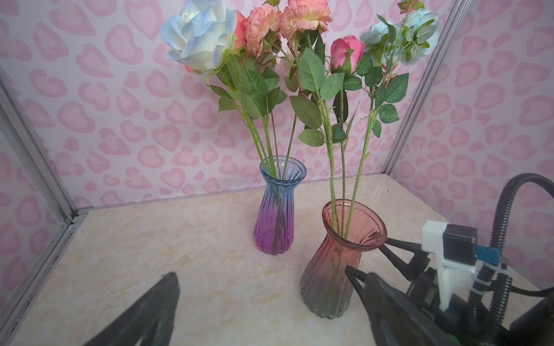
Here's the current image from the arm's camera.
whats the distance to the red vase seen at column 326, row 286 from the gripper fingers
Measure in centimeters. 31.1
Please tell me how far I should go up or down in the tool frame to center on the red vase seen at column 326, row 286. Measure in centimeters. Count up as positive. -24.2
